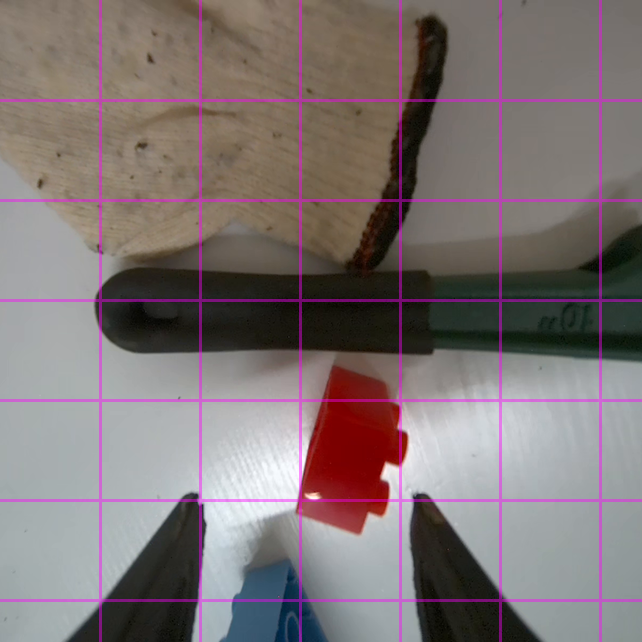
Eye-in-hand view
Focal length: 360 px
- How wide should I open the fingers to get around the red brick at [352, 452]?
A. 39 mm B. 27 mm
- B. 27 mm
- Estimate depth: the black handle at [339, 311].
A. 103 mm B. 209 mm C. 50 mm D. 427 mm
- A. 103 mm
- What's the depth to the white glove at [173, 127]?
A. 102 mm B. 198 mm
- A. 102 mm
